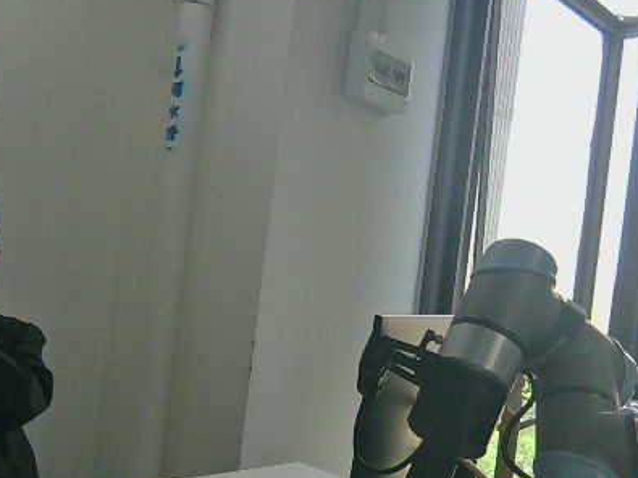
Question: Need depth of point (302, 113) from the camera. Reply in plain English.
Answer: The camera sees point (302, 113) at a depth of 2.58 metres.

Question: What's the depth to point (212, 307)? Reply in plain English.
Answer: Point (212, 307) appears at a camera distance of 2.58 metres.

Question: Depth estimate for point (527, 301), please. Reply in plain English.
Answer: The range from the camera to point (527, 301) is 0.70 metres.

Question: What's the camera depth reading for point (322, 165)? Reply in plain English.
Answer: Point (322, 165) appears at a camera distance of 2.67 metres.

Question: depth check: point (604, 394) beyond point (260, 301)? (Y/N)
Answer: N.

